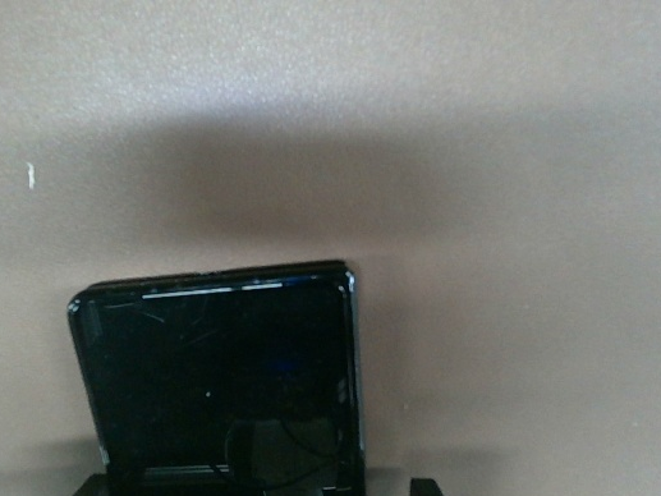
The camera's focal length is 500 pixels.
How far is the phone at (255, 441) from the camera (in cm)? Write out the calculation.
Actual span ≈ 7.2 cm
Opposite edges: (101, 450), (362, 436)
Span in the image = √((362 − 101)² + (450 − 436)²) = 261 px
Distance from the camera = focal length × actual span / span in the image = 500 × 7.2 / 261 = 13.8 cm
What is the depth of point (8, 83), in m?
0.112
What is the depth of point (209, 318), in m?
0.124
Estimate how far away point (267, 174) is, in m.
0.120
